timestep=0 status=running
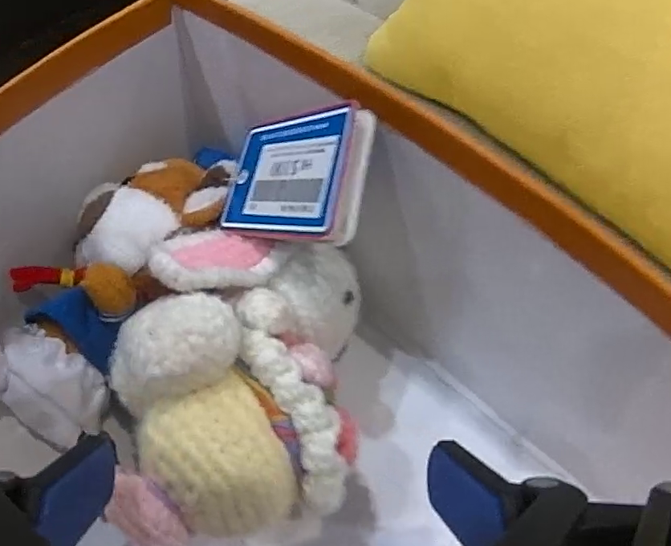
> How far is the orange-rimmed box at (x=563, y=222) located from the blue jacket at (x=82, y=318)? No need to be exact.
149 millimeters
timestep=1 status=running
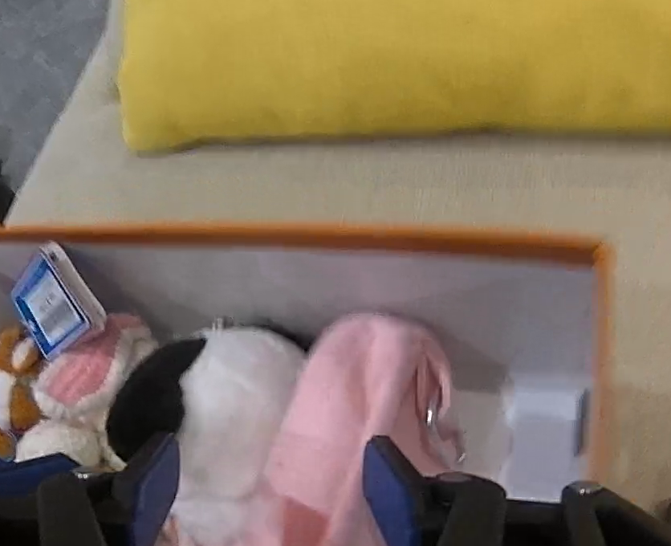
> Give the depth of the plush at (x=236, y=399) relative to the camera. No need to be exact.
198 millimeters
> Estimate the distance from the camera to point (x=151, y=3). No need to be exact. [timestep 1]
372 millimeters
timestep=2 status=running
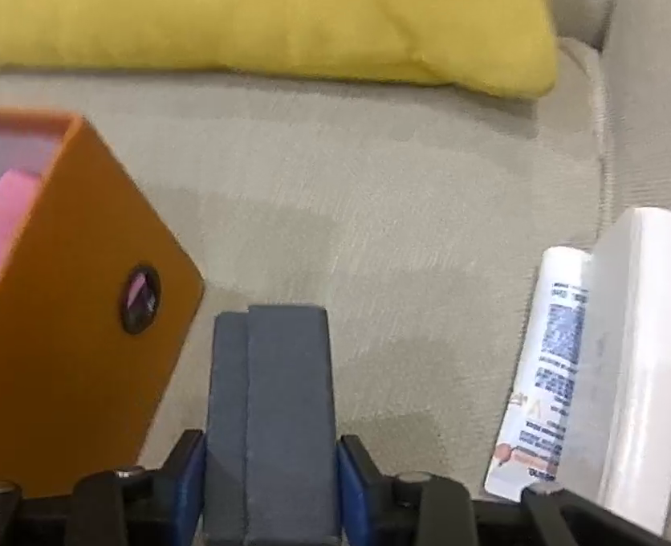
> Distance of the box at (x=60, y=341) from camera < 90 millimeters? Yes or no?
no
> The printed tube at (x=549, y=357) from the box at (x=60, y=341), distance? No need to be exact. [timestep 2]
193 millimeters
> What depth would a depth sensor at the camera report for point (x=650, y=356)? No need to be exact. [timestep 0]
153 millimeters
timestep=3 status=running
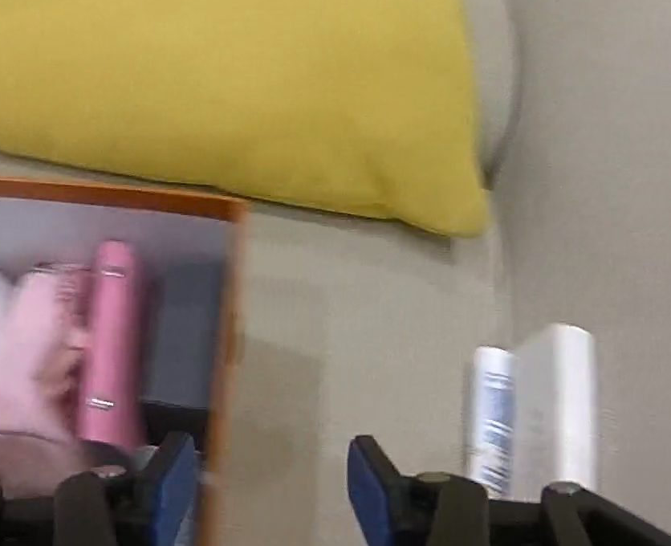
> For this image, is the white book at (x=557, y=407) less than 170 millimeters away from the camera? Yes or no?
no
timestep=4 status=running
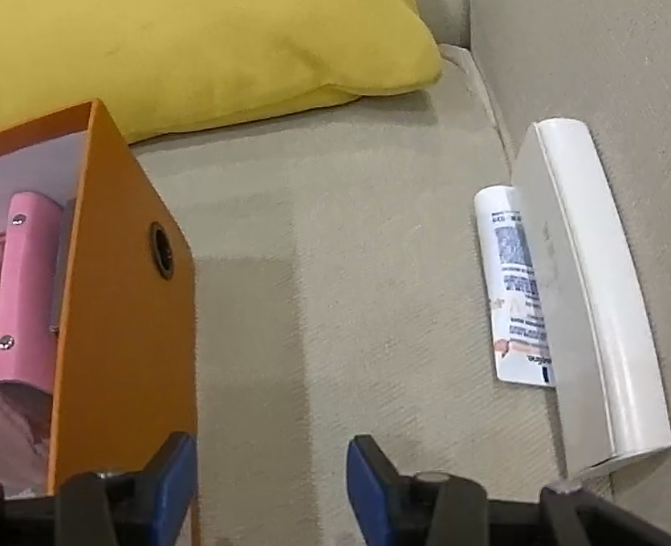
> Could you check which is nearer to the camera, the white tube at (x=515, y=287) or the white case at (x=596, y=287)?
the white case
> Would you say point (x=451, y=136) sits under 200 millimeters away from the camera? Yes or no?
no
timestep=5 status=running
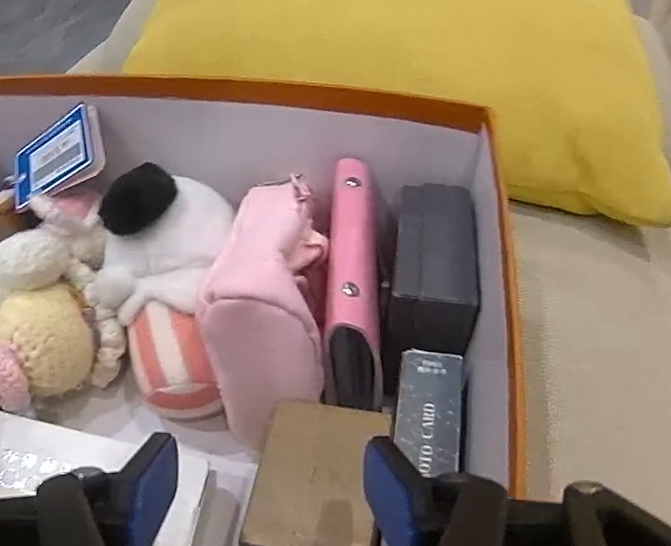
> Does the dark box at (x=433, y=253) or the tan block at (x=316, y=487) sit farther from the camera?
the dark box
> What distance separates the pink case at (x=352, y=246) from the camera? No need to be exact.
255 millimeters
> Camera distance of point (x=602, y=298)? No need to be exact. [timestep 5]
345 millimeters
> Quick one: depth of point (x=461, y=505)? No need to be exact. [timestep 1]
85 millimeters
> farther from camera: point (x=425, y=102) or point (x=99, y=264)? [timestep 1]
point (x=425, y=102)
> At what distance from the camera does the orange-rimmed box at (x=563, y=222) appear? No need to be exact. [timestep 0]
151 millimeters
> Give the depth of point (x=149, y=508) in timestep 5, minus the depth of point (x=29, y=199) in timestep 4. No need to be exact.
-173 millimeters
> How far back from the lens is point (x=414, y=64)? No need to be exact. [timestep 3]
412 millimeters
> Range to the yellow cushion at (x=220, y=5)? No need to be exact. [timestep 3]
393 millimeters
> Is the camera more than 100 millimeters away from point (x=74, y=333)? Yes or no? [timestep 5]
yes
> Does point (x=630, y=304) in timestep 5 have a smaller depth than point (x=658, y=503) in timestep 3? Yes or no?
no
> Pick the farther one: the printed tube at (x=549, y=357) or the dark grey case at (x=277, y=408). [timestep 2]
the printed tube
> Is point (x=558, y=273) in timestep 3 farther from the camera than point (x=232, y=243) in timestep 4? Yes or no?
yes
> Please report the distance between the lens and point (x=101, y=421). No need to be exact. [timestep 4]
182 millimeters
